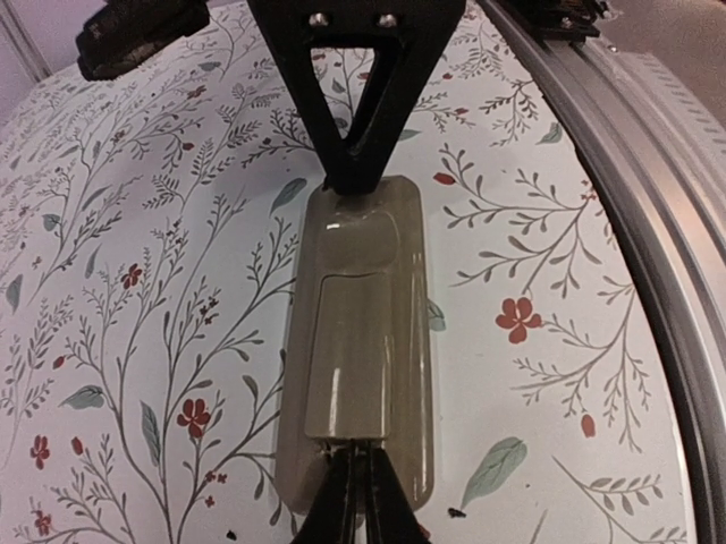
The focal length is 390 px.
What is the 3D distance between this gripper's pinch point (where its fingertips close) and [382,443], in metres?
0.009

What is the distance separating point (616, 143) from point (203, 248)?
0.24m

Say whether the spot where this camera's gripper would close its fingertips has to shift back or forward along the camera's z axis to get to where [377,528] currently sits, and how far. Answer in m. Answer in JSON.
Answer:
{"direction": "back", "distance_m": 0.035}

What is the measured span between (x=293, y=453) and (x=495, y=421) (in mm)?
68

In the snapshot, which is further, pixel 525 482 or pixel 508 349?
pixel 508 349

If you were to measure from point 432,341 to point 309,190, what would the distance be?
9.9 cm

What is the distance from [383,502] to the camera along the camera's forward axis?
0.07 metres

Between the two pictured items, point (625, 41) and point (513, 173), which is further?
point (625, 41)

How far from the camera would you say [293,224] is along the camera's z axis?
18.0cm

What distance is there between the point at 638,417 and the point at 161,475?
0.595 feet

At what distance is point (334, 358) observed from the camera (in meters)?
0.11

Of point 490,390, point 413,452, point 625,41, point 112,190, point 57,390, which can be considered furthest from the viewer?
point 625,41

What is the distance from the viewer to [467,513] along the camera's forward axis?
0.10m

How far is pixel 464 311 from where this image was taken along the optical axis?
145mm

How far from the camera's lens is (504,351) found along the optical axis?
0.437ft

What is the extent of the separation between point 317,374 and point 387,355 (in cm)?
2.2

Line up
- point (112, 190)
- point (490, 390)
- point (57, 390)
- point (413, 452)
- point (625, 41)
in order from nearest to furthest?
1. point (413, 452)
2. point (490, 390)
3. point (57, 390)
4. point (112, 190)
5. point (625, 41)

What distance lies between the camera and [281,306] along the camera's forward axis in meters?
0.16

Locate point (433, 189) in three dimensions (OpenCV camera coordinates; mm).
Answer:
(36, -37, 181)

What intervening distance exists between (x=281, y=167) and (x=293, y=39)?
0.11 metres

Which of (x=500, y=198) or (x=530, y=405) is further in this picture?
(x=500, y=198)

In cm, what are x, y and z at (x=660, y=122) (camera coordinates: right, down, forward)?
(19.9, -9.5, 19.0)

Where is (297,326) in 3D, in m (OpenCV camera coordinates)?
(-0.021, 0.021, 0.132)

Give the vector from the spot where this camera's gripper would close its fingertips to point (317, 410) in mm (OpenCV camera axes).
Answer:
(-12, -11, 10)

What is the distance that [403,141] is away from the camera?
20.4cm

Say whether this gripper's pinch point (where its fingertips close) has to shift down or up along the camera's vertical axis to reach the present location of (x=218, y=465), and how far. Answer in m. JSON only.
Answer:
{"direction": "down", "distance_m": 0.021}

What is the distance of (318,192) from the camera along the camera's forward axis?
16.4 cm
